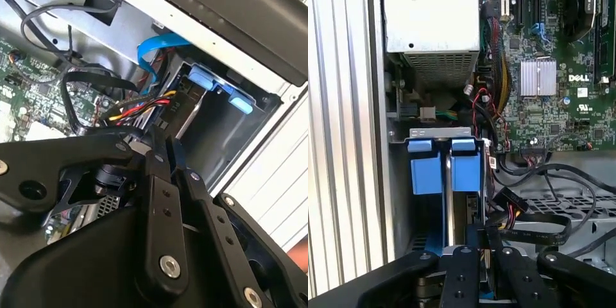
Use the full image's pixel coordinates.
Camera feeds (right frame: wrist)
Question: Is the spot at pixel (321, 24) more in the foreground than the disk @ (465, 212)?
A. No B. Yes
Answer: A. No

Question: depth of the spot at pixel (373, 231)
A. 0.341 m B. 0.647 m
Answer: A. 0.341 m

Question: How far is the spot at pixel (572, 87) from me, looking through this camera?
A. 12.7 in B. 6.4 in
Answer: A. 12.7 in

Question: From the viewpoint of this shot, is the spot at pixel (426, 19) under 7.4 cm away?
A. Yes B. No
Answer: B. No

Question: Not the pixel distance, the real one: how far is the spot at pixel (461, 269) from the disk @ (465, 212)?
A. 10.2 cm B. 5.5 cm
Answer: A. 10.2 cm

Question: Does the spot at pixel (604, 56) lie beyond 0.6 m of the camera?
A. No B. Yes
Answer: A. No

